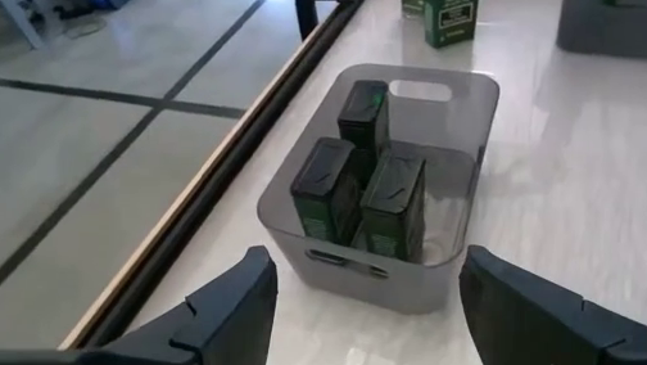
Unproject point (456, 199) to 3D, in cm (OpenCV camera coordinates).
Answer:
(11.9, 1.6, 36.9)

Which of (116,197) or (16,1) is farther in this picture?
(16,1)

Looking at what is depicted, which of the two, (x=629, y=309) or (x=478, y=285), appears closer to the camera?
(x=478, y=285)

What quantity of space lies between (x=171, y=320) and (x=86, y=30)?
363.0 centimetres

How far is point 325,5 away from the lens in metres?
0.69

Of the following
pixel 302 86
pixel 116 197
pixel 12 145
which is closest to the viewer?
pixel 302 86

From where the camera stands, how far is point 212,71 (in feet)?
7.66

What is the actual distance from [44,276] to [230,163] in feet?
4.74

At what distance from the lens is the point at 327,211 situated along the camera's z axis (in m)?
0.29

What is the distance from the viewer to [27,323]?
53.69 inches

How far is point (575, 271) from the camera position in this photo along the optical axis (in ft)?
1.00

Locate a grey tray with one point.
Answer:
(429, 264)

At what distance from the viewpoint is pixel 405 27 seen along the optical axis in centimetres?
59.0

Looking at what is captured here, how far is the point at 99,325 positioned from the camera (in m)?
0.32

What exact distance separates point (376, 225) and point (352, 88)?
13.5 cm

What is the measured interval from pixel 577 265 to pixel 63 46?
3460mm

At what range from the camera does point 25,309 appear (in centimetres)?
141.0

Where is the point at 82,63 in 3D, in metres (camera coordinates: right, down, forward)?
(-1.554, -0.765, 2.707)
